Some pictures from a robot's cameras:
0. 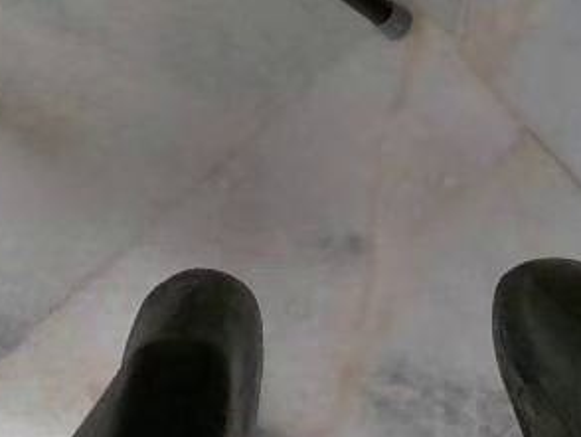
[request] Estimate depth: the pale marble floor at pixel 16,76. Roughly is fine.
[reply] Somewhere near 63 cm.
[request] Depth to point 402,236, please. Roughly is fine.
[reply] Depth: 65 cm.
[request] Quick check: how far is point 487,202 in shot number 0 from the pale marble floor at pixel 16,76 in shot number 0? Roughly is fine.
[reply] Around 39 cm, point to point.
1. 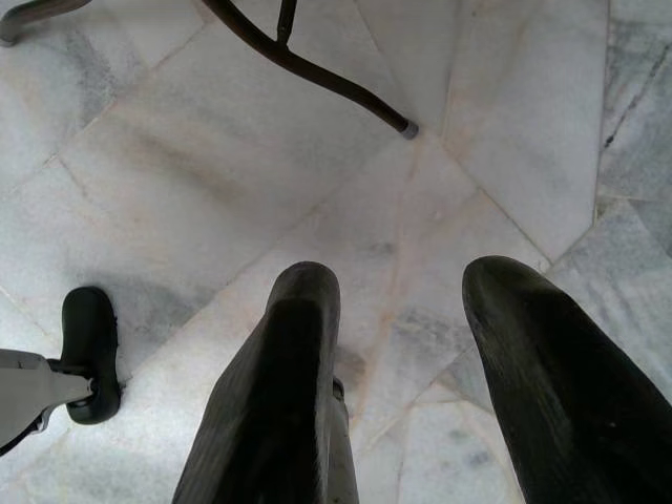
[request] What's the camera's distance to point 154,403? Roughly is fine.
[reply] Its depth is about 62 cm.
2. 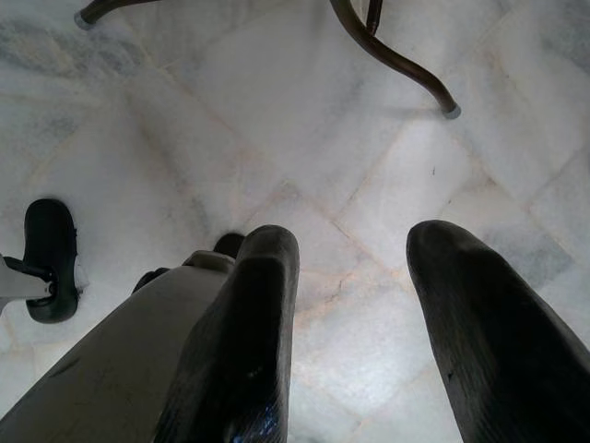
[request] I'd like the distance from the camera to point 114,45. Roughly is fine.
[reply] Around 61 cm.
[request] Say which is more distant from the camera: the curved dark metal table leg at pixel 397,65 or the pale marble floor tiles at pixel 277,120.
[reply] The more distant is the pale marble floor tiles.
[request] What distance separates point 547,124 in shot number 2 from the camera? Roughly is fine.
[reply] Roughly 67 cm from the viewpoint.
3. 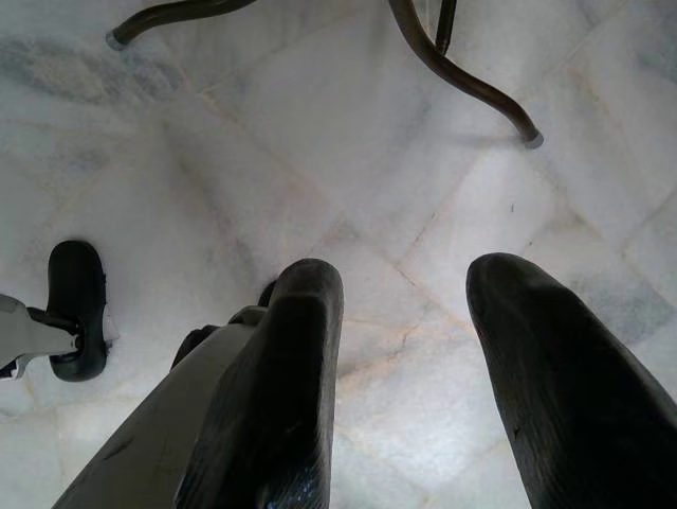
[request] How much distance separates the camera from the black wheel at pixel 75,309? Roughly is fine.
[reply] Roughly 59 cm from the viewpoint.
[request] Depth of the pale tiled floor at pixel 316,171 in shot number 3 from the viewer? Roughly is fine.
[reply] About 63 cm.
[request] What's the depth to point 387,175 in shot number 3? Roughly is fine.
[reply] It's roughly 64 cm from the lens.
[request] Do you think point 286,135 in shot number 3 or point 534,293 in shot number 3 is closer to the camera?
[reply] Point 534,293 in shot number 3 is closer.
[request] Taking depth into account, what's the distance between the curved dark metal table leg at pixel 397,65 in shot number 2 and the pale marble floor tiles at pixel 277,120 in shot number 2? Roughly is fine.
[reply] Around 21 cm.
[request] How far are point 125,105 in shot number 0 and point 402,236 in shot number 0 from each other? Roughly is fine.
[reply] The distance is about 24 cm.
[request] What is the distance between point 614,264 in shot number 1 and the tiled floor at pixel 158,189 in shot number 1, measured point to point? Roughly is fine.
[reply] Around 72 cm.
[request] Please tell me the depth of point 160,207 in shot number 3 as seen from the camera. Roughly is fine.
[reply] It's about 62 cm away.
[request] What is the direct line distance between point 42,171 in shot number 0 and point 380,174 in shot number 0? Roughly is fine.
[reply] approx 27 cm
